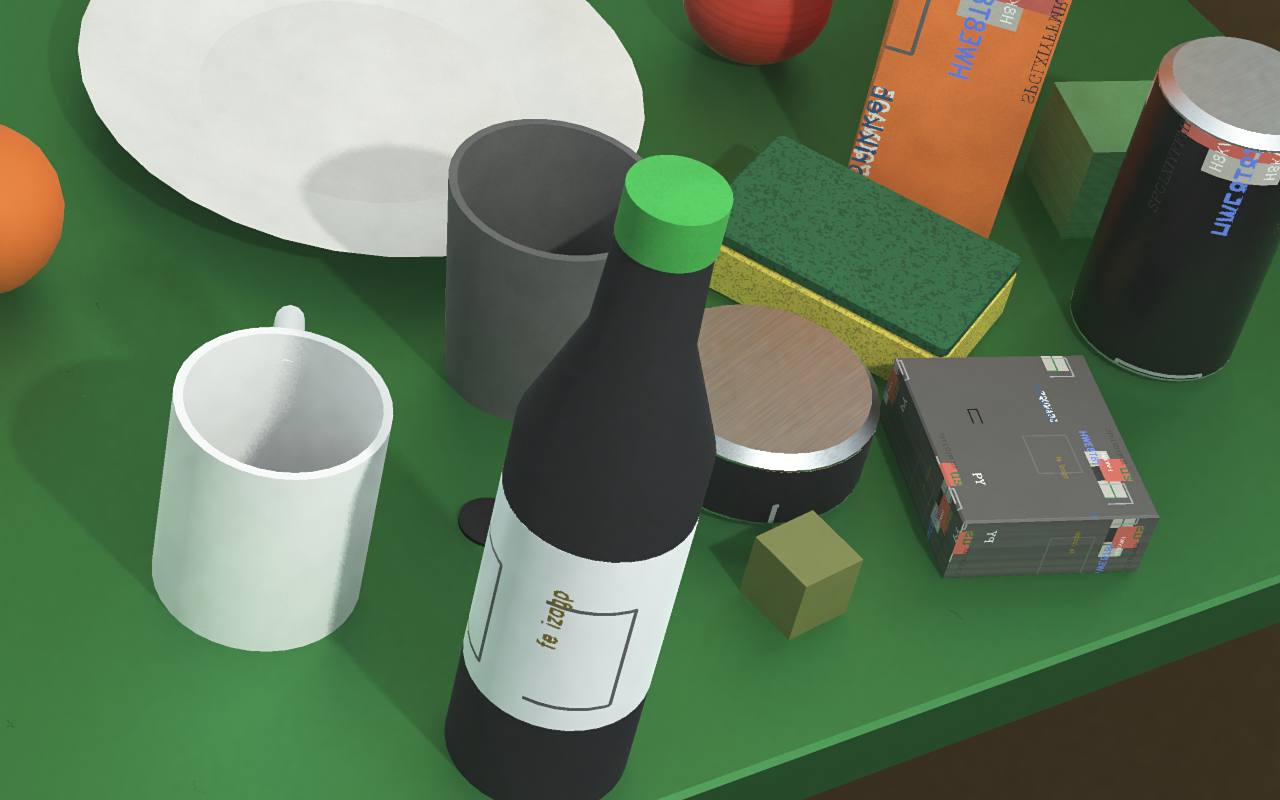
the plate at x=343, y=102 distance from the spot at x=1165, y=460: 347 mm
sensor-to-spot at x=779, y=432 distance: 1066 mm
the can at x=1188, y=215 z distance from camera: 1125 mm
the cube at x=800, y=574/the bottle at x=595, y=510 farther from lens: the cube
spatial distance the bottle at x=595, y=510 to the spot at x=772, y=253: 290 mm
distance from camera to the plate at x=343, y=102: 1204 mm
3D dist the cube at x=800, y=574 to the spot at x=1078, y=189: 267 mm
